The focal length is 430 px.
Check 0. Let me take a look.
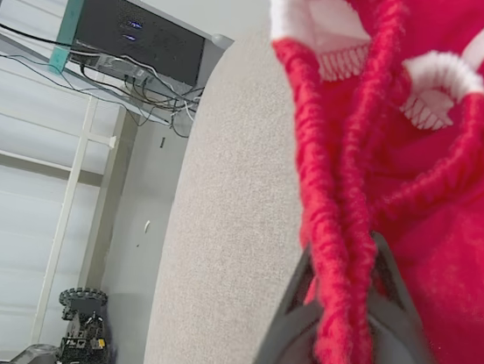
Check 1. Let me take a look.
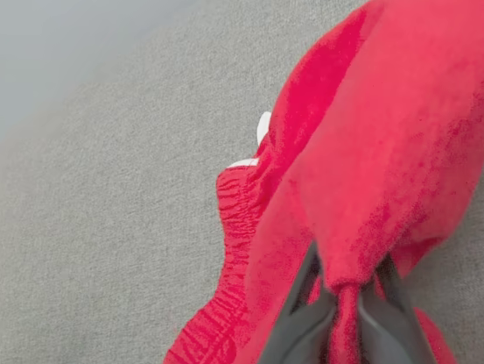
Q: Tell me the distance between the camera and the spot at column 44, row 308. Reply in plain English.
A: Seen from the camera, the spot at column 44, row 308 lies at a depth of 0.38 m.
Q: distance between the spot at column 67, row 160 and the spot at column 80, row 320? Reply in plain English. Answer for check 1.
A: The real-world distance between the spot at column 67, row 160 and the spot at column 80, row 320 is approximately 0.18 m.
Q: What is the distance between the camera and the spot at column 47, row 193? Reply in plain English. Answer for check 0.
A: From the lens, the spot at column 47, row 193 is about 2.41 m away.
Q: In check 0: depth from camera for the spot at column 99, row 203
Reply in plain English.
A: Looking through the camera, the spot at column 99, row 203 is about 2.43 m away.
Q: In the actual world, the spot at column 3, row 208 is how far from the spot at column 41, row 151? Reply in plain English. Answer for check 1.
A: The distance separating the spot at column 3, row 208 and the spot at column 41, row 151 is roughly 0.08 m.
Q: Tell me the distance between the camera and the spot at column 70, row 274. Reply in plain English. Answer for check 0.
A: Seen from the camera, the spot at column 70, row 274 lies at a depth of 2.41 m.
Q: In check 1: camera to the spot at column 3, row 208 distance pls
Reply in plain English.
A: The estimated depth of the spot at column 3, row 208 from the camera is 0.53 m.
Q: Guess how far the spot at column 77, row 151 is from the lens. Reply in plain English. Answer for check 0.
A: Measured from the camera, the spot at column 77, row 151 is 2.43 m away.
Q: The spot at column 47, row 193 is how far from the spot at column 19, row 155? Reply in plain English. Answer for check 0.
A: distance from the spot at column 19, row 155 to the spot at column 47, row 193 is roughly 0.22 m
